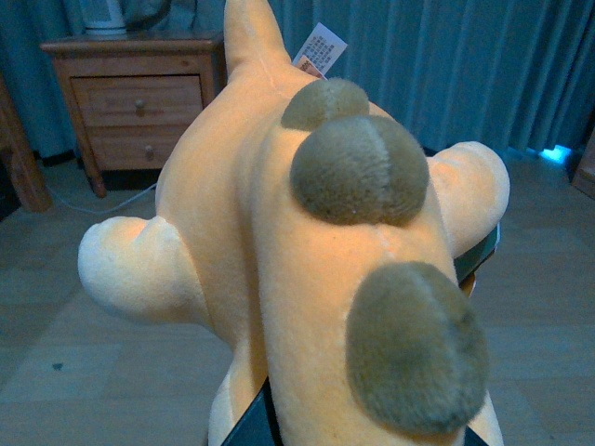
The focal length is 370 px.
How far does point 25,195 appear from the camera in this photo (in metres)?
1.190

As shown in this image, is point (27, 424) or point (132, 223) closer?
point (132, 223)

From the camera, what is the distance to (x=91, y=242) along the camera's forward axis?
0.483 feet

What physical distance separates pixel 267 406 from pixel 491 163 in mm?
137

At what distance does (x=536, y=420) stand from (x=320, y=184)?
769 millimetres

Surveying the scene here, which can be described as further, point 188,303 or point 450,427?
point 188,303

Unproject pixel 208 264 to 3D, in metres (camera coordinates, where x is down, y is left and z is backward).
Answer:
(0.013, 0.031, -0.127)

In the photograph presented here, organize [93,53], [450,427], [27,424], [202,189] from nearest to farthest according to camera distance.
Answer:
1. [450,427]
2. [202,189]
3. [27,424]
4. [93,53]

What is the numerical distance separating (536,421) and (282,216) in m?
0.764

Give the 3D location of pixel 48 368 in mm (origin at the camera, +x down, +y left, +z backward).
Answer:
(280, 492, -724)

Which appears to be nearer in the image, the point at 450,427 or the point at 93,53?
the point at 450,427

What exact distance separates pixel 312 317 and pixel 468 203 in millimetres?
101

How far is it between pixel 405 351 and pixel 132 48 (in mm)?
1249

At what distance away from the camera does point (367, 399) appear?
0.057m

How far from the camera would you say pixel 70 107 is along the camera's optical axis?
1.151 metres

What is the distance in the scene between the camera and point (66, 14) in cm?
125.3

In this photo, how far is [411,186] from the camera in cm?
6.4

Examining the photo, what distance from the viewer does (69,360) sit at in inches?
29.20

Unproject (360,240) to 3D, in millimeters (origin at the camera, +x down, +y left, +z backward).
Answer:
(2, -11, -63)

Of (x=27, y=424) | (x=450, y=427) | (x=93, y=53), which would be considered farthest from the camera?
(x=93, y=53)

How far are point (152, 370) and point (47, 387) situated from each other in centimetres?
19.4

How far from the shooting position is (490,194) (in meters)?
0.147

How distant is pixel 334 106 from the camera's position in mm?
76
